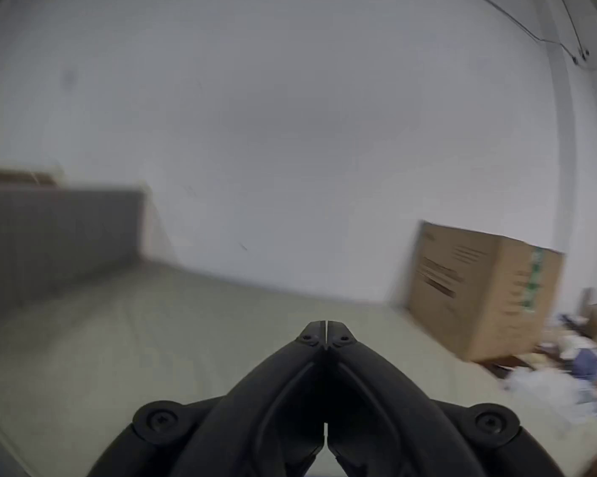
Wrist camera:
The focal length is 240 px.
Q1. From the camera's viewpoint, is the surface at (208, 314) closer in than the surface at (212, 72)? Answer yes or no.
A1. yes

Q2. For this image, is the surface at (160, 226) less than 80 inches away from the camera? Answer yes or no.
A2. yes

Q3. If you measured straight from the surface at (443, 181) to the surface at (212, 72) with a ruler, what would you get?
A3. 57.3 inches

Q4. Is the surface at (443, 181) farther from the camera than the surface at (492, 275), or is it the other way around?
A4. the surface at (443, 181)

